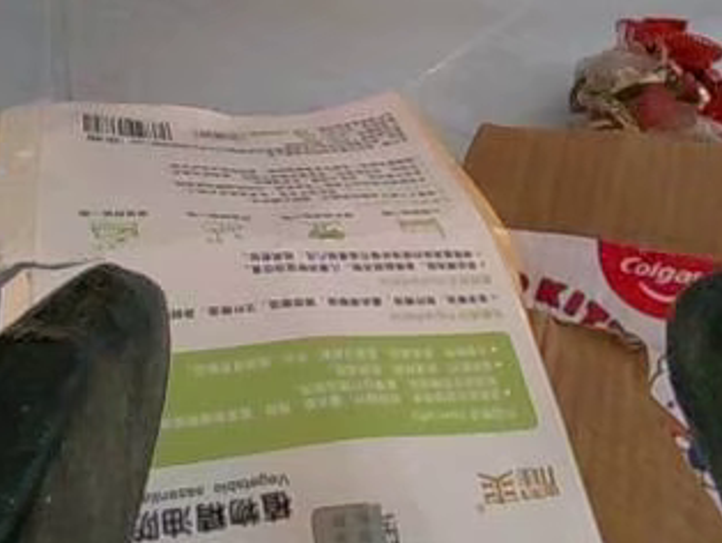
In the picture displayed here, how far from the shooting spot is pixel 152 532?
5.48 inches

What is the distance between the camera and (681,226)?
0.721 feet

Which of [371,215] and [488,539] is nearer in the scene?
[488,539]

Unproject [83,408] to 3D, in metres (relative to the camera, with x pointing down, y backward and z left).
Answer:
(0.011, -0.073, 0.022)

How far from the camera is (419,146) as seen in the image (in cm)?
23.1

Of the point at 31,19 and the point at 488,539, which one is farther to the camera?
the point at 31,19

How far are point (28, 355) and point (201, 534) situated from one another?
7.2cm

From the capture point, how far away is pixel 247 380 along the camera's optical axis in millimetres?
159

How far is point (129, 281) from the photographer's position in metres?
0.10

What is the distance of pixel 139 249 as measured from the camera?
175 millimetres

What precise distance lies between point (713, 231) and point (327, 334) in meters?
0.10

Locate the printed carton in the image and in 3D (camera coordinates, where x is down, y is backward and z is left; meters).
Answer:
[279,371], at (0.017, -0.162, 0.014)

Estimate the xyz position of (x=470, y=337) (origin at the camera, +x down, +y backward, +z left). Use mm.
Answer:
(12, -178, -21)

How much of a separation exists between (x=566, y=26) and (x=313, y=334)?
0.21 metres

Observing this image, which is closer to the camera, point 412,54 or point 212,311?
point 212,311

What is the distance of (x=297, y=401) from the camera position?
15.9 centimetres

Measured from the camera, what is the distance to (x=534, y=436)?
0.553ft

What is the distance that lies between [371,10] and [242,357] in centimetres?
18.3
